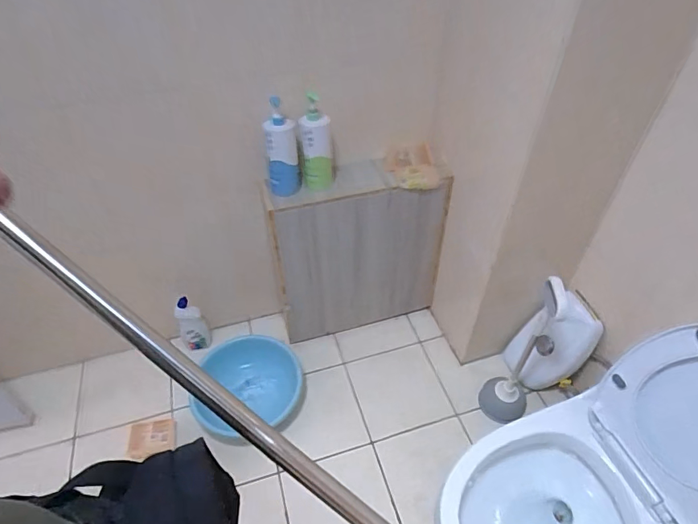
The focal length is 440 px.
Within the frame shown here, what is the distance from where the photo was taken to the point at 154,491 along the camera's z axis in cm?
40.5

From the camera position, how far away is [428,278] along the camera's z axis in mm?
1548

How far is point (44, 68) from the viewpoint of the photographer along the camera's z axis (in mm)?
1048

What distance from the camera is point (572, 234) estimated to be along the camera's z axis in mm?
1323

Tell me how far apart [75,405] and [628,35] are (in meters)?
1.863

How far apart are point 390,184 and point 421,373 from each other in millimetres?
709

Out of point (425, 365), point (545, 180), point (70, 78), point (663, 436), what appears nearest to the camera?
point (663, 436)

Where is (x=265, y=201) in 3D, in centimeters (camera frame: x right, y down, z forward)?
(-23.0, -16.6, 121.0)

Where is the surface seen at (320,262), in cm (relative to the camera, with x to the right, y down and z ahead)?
(-9.7, 0.3, 150.7)

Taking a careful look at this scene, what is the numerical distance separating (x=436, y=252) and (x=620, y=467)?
0.767 metres

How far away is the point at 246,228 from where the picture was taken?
1.342m

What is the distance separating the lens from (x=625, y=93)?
1052 millimetres

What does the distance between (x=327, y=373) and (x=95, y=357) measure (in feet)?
2.623

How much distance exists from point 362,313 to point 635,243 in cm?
88.8

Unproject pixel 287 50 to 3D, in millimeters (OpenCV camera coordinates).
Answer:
(-130, -450, 933)

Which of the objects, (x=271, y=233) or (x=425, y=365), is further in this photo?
(x=425, y=365)

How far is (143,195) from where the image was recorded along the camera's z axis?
51.95 inches

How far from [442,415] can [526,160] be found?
846mm

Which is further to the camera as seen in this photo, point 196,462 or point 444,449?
point 444,449

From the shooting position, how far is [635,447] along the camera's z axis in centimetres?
93.6

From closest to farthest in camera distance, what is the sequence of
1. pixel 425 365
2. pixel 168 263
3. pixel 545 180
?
pixel 545 180
pixel 168 263
pixel 425 365

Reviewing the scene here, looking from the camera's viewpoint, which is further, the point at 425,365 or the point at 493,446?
the point at 425,365

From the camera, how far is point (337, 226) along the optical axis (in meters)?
1.390
